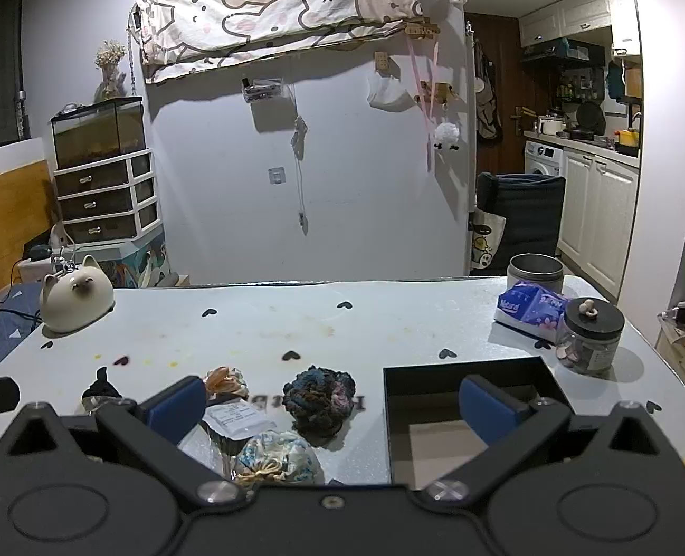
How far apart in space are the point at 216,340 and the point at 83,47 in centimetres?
138.4

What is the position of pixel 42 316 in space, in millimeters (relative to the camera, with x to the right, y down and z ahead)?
(-625, 78, 641)

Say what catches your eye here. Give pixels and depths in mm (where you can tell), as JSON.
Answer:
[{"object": "tissue pack", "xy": [531, 309], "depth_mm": 578}, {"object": "box", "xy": [464, 413]}, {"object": "metal tin", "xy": [535, 271], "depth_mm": 694}, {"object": "pale scrunchie", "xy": [274, 456], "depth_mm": 348}, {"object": "lidded glass jar", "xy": [588, 334]}]

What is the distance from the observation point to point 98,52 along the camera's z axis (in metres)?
1.01

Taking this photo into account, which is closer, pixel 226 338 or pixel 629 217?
pixel 226 338

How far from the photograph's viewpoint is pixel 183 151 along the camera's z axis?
1.30 meters

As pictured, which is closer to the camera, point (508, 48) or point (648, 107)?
point (648, 107)

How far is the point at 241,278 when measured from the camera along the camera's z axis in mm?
1479

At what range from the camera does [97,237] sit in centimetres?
117.7

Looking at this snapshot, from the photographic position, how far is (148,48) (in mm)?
1068

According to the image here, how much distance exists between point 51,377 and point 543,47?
3.46m

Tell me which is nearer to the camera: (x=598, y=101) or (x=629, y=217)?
(x=629, y=217)

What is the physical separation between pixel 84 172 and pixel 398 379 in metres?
1.25

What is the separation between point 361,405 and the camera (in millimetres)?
483

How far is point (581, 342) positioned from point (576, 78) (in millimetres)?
3195

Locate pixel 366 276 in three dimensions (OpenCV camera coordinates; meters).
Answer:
(0.089, -0.007, 1.457)

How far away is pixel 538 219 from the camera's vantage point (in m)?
1.40

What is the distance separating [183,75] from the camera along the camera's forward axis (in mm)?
1141
